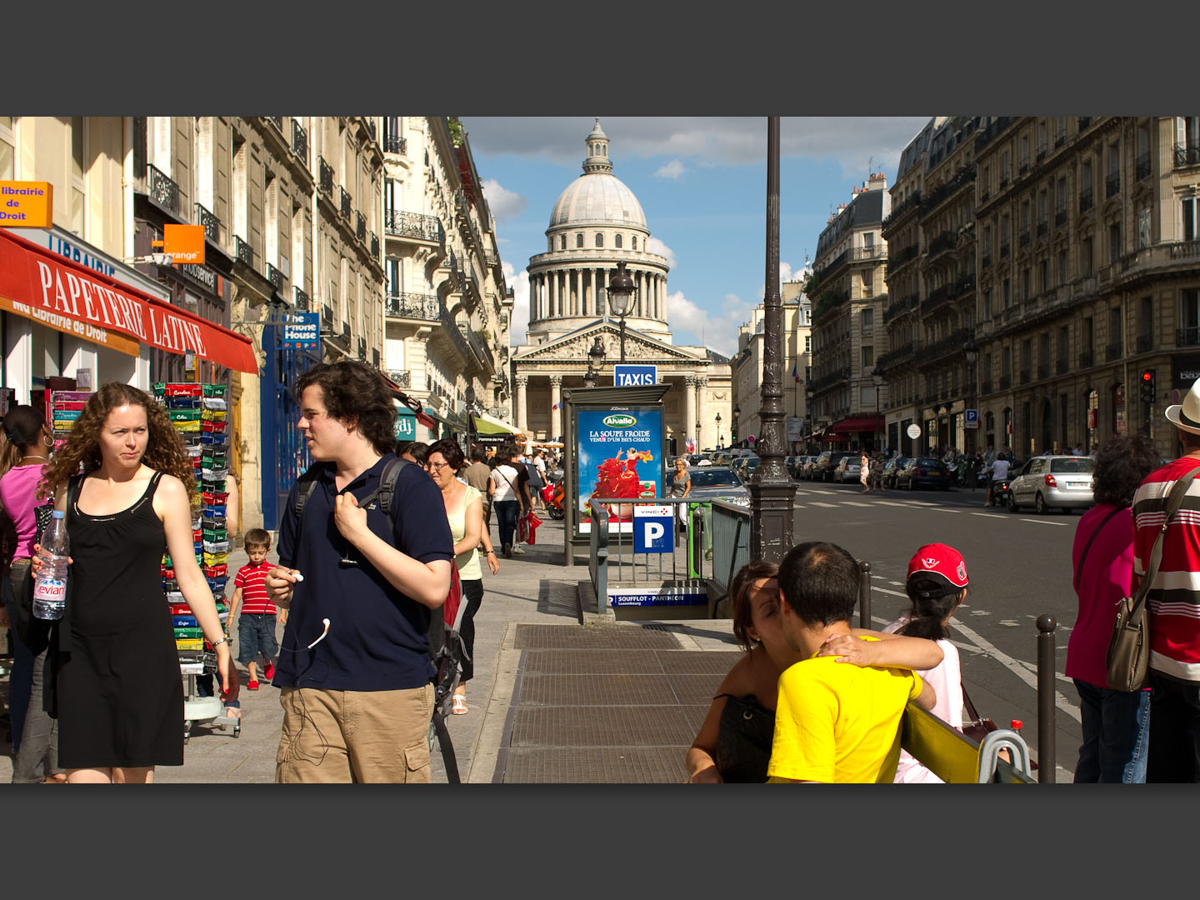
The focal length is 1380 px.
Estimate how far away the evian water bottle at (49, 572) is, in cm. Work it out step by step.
Edge pixels: (57, 509), (46, 621)
Real size ≈ 34.0 cm
Size in pixels = sqrt((57 - 46)^2 + (621 - 509)^2) = 113 px
Distance = focal length * real size / size in pixels = 1380 * 34.0 / 113 = 415.2 cm
